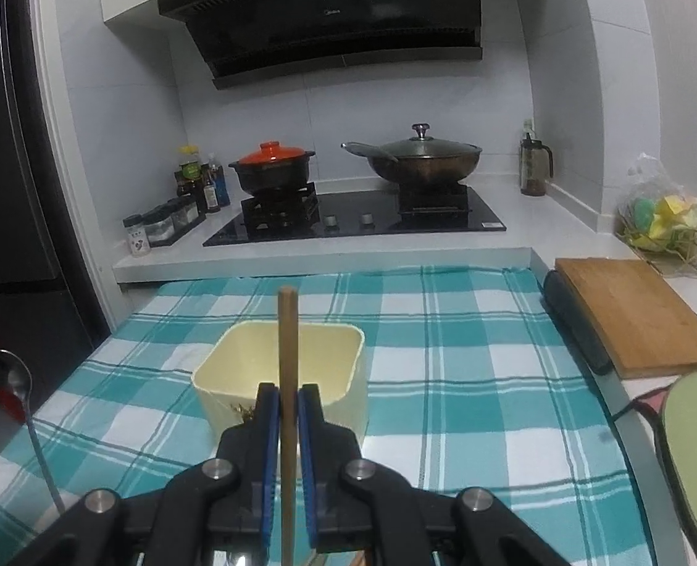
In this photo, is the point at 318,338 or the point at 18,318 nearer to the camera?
the point at 318,338

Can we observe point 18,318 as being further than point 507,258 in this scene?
Yes

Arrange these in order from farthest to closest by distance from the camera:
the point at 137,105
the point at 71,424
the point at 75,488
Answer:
the point at 137,105, the point at 71,424, the point at 75,488

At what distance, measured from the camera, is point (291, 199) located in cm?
104.8

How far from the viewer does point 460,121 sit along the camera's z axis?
45.82 inches

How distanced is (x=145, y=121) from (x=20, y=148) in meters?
0.426

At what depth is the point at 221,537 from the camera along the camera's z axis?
0.199ft

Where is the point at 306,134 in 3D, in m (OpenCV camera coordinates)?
(-0.133, -0.517, 1.243)

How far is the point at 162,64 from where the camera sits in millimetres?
1066

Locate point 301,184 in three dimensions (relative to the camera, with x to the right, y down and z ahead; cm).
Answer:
(-12.8, -27.8, 104.5)

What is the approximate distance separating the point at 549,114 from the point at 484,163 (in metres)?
0.308

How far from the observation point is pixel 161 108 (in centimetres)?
109.2

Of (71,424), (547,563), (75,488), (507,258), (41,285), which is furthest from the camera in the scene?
(41,285)

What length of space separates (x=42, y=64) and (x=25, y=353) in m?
1.095

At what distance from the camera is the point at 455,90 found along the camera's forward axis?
1.116 metres

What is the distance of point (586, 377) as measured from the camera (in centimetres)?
45.6

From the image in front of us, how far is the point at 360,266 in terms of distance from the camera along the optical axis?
799 mm

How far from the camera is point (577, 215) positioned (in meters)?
0.875

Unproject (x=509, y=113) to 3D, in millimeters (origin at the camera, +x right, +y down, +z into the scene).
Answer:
(567, -569, 1121)

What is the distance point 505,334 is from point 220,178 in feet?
3.608

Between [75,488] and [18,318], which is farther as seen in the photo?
[18,318]

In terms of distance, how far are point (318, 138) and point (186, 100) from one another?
52.6 centimetres

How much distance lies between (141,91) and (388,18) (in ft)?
2.624
